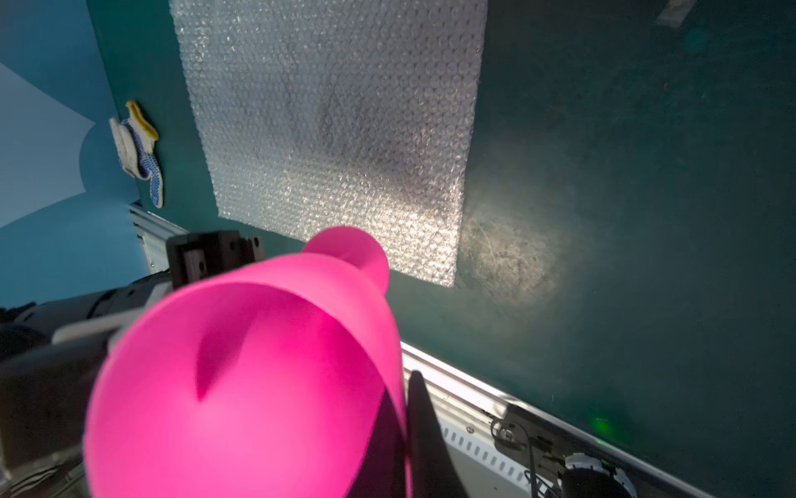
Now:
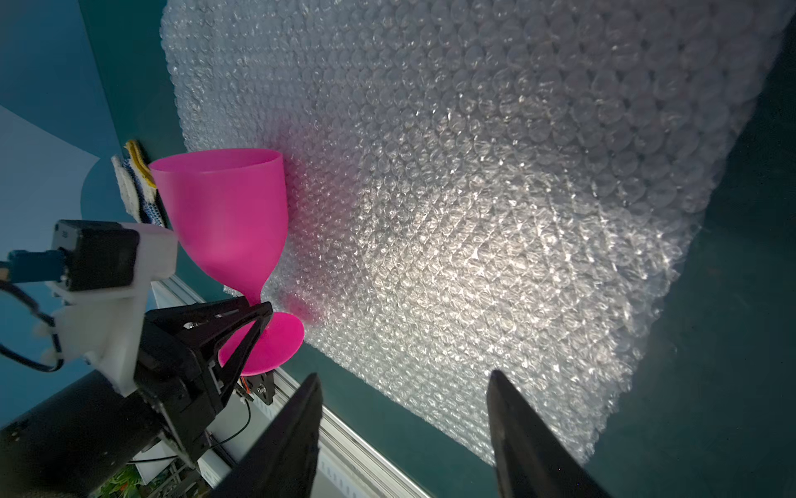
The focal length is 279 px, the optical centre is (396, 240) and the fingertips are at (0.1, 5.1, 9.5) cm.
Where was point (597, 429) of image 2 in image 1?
[452, 245]
